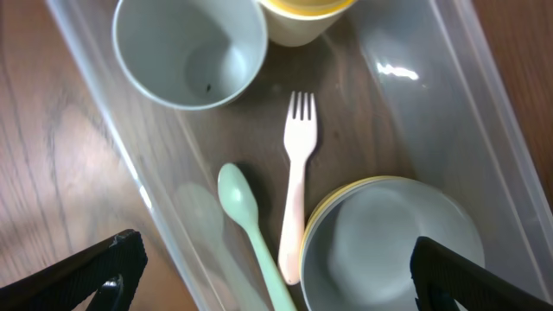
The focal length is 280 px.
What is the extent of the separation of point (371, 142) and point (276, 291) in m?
0.148

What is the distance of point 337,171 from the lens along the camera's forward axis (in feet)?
0.792

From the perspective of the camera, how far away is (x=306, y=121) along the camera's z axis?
235 mm

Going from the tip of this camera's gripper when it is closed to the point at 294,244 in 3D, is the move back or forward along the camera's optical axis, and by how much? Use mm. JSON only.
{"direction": "forward", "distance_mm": 129}

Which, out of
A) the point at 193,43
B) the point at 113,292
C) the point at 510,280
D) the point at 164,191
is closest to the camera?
the point at 113,292

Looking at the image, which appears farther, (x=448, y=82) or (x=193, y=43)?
(x=448, y=82)

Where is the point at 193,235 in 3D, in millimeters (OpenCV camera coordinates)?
(-69, 69, 237)

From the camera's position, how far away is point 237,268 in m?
0.241

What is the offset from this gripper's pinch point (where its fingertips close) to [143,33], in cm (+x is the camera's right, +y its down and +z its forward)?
(-7.0, -10.0, 5.5)

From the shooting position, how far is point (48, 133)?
22.6cm

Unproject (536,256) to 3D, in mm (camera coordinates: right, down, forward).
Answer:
(241, 94, 256)

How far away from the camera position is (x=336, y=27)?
0.234 m

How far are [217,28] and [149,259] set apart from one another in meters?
0.194

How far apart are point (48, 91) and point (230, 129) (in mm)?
149

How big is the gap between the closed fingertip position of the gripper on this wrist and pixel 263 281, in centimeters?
16.6

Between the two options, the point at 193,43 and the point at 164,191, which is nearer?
the point at 193,43

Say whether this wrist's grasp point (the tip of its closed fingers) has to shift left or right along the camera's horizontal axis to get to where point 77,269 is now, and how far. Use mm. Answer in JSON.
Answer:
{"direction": "left", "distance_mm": 49}

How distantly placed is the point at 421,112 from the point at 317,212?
0.136 metres

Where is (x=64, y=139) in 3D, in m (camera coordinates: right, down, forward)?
(-0.171, -0.012, 0.227)

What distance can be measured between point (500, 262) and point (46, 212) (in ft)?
1.313

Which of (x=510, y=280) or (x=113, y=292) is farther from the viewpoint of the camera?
(x=510, y=280)

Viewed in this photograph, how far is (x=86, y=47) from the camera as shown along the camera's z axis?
0.224 metres

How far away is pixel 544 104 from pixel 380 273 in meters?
0.210

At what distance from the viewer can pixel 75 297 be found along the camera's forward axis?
2.59 inches

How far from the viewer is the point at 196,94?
221 millimetres

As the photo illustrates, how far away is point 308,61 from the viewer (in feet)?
0.770

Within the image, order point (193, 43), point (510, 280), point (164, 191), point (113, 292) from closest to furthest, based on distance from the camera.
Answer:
1. point (113, 292)
2. point (193, 43)
3. point (164, 191)
4. point (510, 280)
